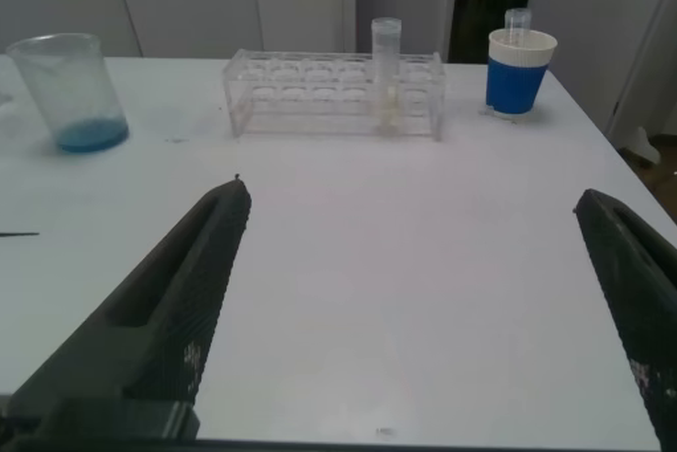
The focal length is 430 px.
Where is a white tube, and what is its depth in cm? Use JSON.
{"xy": [386, 73], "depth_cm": 46.9}
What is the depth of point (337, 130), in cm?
50.0
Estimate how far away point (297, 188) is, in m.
0.41
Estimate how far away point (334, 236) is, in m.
0.36
